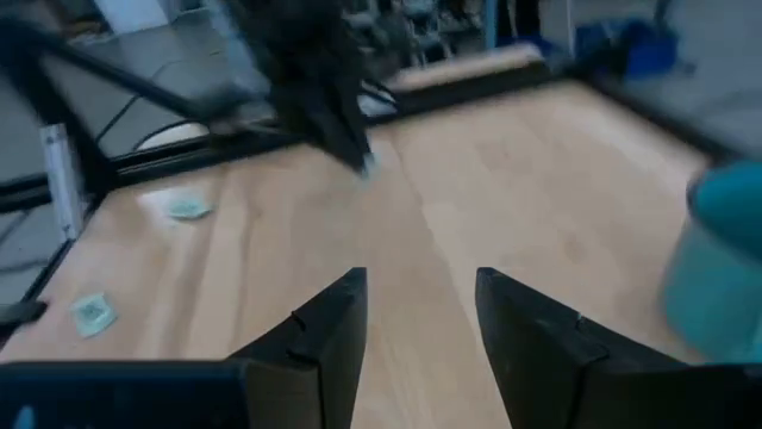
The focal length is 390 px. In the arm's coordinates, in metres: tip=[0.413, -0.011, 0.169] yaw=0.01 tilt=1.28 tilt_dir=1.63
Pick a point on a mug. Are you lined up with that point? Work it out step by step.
Mug: pixel (718, 262)
Spot straight below the gripper: below the image
Offset right in the image: about 0.160 m
Offset up in the image: about 0.076 m
Image right, in the arm's axes = (cos(yaw), sin(yaw)) = (cos(0.01), sin(0.01)) = (1.000, 0.010)
Image up, in the arm's axes = (-sin(yaw), cos(yaw)) = (-0.010, 1.000)
Move = offset right * image right + offset up * image up = 0.160 * (1.000, 0.010) + 0.076 * (-0.010, 1.000) = (0.159, 0.078) m
Target = tip + move = (0.413, -0.011) + (0.159, 0.078) = (0.572, 0.067) m
Length of the move = sqrt(0.159^2 + 0.078^2) = 0.177 m
Lined up (within 0.02 m)? 0.177 >= 0.02, so no
